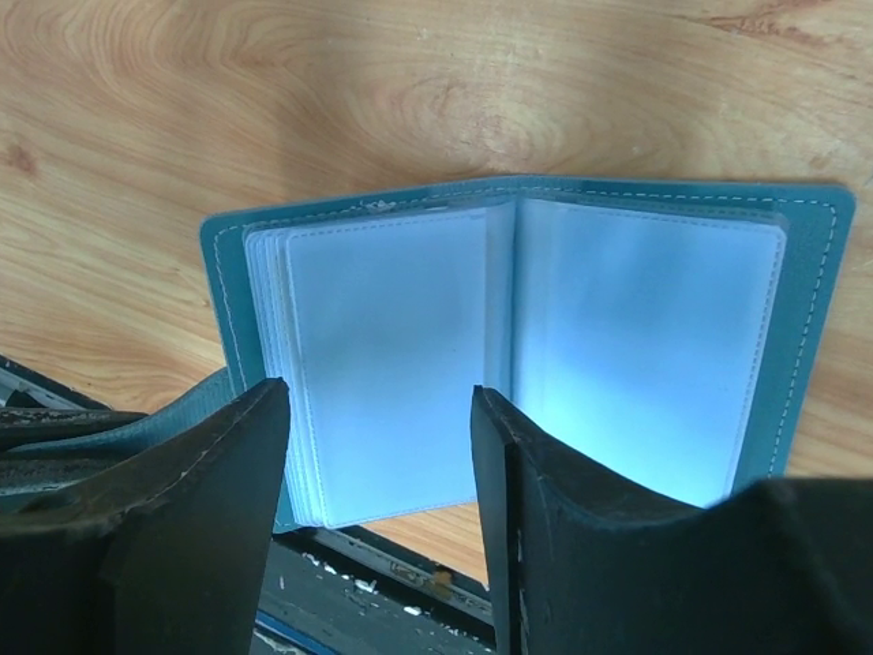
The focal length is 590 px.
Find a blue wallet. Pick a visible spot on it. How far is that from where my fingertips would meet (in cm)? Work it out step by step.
Where the fingertips would meet: at (377, 395), depth ≈ 14.9 cm
Blue wallet: at (617, 299), depth ≈ 14.8 cm
Forward = object depth - fingertip depth = 14.8 - 14.9 = -0.1 cm
Right of the fingertips ≈ 6.1 cm
Down from the fingertips ≈ -2.4 cm
Straight-line distance = sqrt(forward^2 + right^2 + down^2) = sqrt((-0.1)^2 + 6.1^2 + (-2.4)^2) = 6.6 cm
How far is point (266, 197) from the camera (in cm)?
19.4
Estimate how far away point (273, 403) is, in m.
0.13
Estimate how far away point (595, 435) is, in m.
0.17
